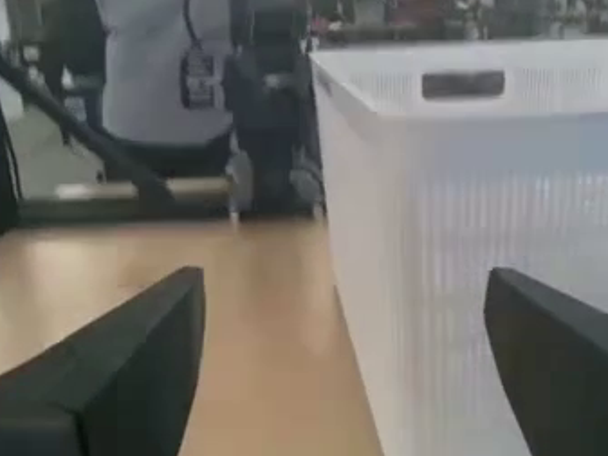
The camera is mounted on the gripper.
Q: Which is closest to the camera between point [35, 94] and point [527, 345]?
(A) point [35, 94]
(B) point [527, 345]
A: B
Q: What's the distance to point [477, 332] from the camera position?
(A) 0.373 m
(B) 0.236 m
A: B
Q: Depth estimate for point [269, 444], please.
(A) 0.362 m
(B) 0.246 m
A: A
